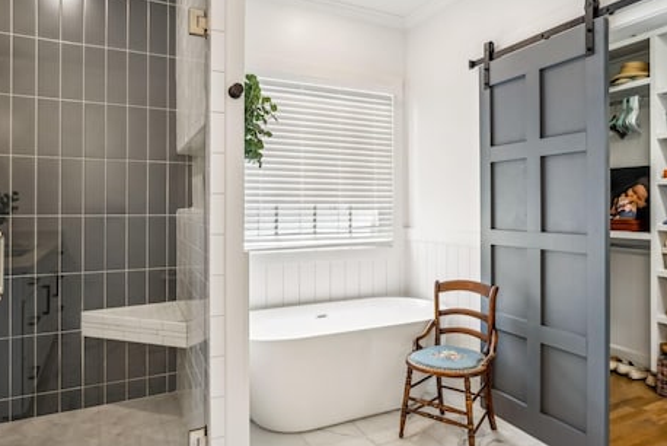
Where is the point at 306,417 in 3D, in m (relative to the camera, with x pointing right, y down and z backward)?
(-0.14, 1.06, -2.56)

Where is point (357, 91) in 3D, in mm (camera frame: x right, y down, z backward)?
(186, -989, -3415)

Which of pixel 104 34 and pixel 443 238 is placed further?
pixel 443 238

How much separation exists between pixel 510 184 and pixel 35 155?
2.20 m

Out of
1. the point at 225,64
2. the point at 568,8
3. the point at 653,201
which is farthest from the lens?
the point at 653,201

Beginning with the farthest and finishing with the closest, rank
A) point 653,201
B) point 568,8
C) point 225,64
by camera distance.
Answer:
point 653,201 → point 568,8 → point 225,64

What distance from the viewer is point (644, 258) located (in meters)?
3.28

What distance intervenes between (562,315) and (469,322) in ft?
2.54

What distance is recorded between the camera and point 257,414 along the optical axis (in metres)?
2.62

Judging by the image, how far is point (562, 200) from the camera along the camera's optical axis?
220 centimetres

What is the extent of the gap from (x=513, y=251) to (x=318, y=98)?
5.64ft

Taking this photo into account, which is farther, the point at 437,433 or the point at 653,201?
the point at 653,201

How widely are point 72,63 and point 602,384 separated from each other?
2477 mm

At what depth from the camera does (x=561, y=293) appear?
2225 millimetres

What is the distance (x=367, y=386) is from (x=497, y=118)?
68.0 inches

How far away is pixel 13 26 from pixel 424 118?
8.18ft

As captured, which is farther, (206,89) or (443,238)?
(443,238)

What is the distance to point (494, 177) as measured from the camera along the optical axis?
8.67 feet

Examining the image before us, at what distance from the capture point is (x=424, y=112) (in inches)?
132

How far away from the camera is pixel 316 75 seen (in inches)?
127

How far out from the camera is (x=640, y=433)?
2407 mm

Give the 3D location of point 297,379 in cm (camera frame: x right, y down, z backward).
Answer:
(-19, 84, -253)

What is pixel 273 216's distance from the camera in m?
3.17
